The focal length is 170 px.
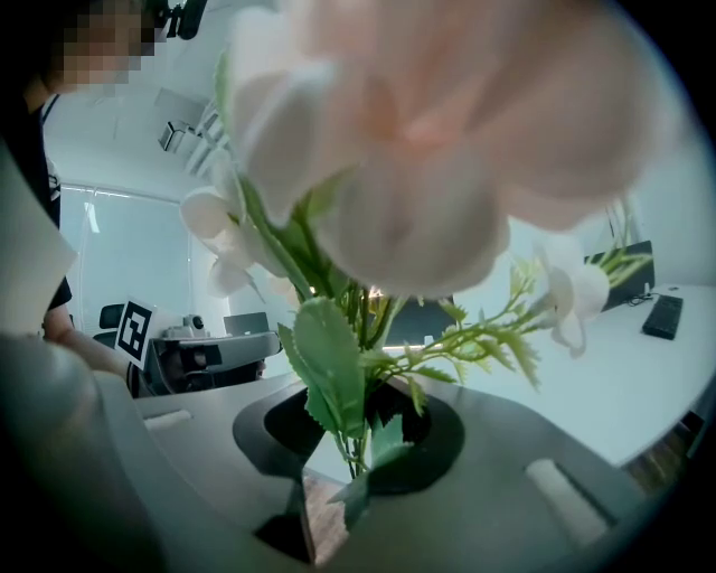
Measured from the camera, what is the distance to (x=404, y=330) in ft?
2.25

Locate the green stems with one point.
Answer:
[358, 369]

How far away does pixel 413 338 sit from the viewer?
67.2 cm

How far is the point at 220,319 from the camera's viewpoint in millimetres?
1485

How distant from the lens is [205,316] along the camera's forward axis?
4.516ft

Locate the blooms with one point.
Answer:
(424, 168)

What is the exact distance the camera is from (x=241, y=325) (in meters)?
1.22

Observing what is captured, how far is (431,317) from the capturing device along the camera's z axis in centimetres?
63.7
